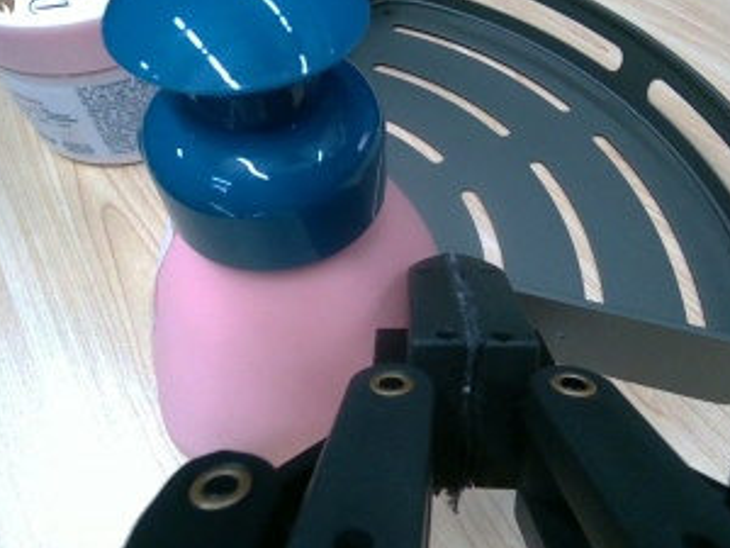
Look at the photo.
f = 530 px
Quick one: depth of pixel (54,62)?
about 8.3 inches
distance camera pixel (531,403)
about 2.8 inches
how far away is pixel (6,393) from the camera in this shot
about 7.7 inches
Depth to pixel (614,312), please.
about 6.4 inches
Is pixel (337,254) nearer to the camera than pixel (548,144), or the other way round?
pixel (337,254)
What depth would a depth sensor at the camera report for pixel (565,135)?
about 10.4 inches
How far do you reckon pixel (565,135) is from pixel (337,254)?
about 8.3 inches
